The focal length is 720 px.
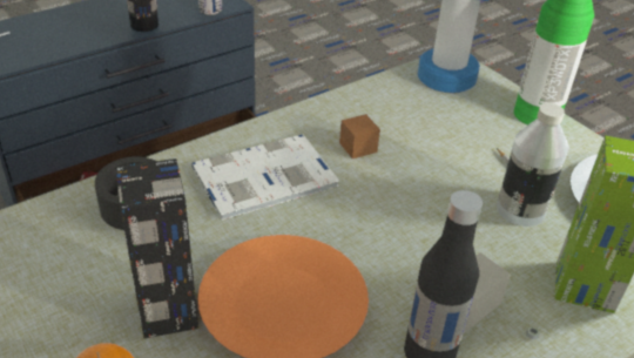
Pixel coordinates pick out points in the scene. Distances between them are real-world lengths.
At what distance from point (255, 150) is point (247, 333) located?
0.342m

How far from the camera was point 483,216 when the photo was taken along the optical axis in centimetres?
101.1

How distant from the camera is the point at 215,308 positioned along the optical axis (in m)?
0.844

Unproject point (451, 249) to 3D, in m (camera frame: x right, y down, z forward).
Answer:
(0.130, 0.069, 0.703)

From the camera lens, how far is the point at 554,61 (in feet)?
3.626

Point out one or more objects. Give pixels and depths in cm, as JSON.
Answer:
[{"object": "book", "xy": [263, 176], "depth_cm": 104.0}, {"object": "box", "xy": [614, 222], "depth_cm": 80.3}, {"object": "bottle", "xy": [533, 168], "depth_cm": 93.7}]

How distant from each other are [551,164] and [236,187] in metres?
0.423

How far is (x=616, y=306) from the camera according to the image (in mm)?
876

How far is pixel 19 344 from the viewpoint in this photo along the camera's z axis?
80.7 cm

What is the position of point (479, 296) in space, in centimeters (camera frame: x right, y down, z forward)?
(18.5, 13.4, 82.5)

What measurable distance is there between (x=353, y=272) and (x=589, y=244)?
27.6cm

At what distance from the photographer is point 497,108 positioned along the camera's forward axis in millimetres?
1221

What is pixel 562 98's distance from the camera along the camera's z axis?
1.152 meters

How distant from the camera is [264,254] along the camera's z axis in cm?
91.9
